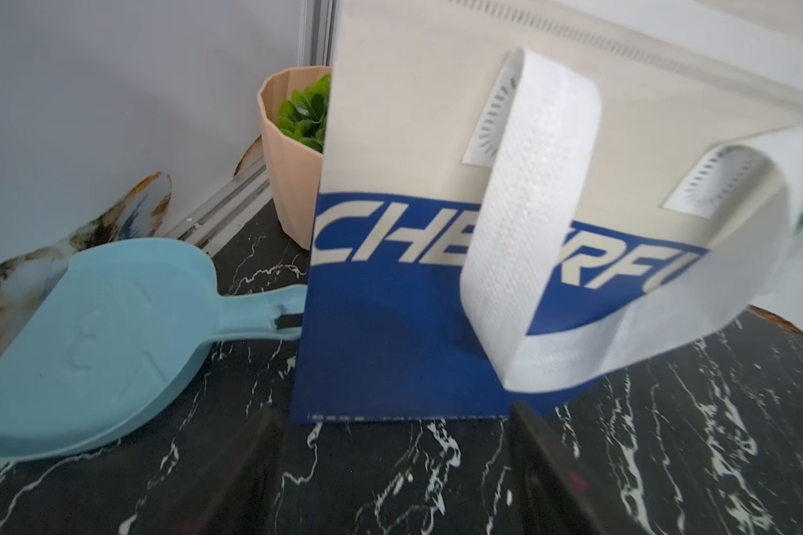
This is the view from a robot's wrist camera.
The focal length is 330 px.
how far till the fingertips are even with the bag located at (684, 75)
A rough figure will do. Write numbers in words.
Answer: Four centimetres.
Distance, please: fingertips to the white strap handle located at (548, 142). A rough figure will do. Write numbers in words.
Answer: Eight centimetres.
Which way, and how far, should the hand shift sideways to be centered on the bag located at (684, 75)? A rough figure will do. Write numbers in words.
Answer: Right: eight centimetres.
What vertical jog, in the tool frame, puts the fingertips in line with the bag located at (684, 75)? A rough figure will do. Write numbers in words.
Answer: Up: eight centimetres.
